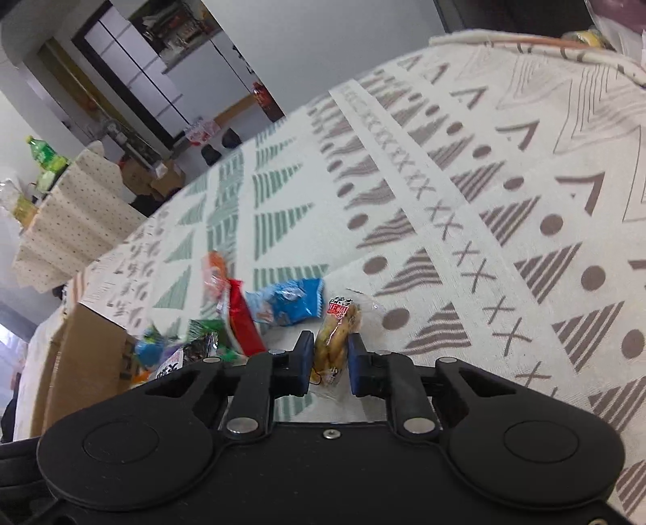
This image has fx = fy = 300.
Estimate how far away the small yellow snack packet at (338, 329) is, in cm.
14.3
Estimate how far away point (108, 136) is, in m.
2.13
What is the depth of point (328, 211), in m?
0.27
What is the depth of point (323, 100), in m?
0.42
